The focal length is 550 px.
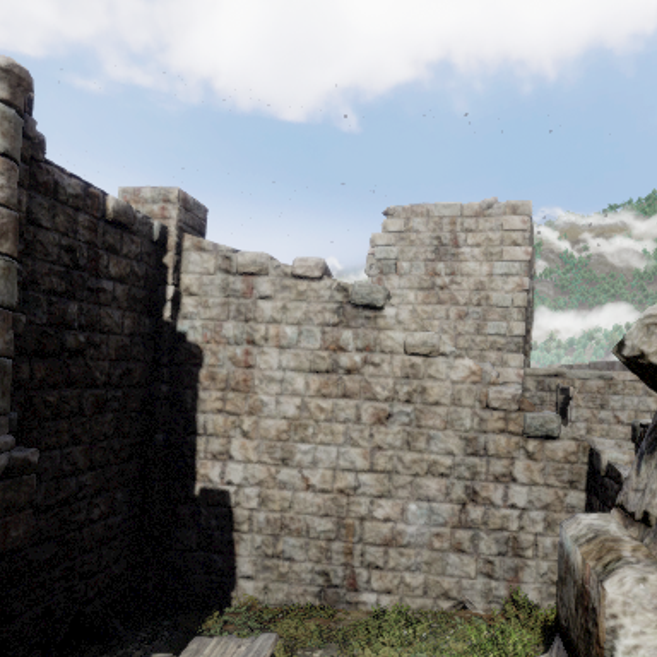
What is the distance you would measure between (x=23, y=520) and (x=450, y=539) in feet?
22.9

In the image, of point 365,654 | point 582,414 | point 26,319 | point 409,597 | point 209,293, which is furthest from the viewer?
point 582,414

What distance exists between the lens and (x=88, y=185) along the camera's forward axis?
1000 centimetres

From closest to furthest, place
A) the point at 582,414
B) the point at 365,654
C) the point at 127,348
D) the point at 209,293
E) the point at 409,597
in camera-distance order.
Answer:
the point at 365,654
the point at 409,597
the point at 127,348
the point at 209,293
the point at 582,414

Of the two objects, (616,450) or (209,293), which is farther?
(209,293)

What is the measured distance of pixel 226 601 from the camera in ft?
36.0

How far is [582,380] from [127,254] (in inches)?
468

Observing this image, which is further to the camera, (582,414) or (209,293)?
(582,414)

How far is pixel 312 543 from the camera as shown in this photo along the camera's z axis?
10.7 meters

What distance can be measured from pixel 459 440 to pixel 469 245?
23.0ft

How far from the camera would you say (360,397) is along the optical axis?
1086cm

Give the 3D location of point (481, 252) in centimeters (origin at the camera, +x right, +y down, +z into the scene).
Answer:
(437, -208, 1533)

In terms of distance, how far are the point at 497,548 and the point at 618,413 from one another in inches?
273

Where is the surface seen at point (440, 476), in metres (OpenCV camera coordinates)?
(2.22, 2.93, 10.28)

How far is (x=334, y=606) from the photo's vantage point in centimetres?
1024

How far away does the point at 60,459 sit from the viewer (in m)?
9.21

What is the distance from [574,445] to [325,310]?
5580 mm

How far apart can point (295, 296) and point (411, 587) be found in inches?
247

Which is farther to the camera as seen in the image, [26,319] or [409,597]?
[409,597]

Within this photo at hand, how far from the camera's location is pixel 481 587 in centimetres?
980

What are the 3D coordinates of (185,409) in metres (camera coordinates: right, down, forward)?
(-2.86, 1.75, 11.69)

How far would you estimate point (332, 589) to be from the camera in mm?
10480

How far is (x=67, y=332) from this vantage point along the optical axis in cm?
945
